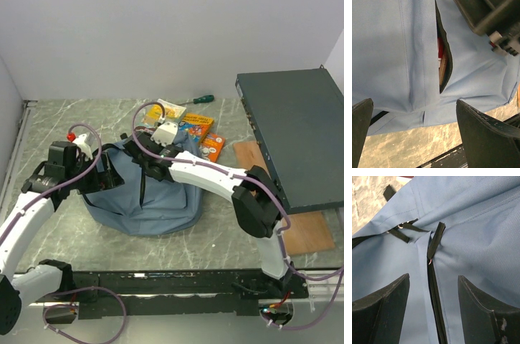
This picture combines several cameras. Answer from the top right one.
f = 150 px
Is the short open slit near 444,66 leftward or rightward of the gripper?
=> right
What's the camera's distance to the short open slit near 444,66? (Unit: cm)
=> approx. 23 centimetres
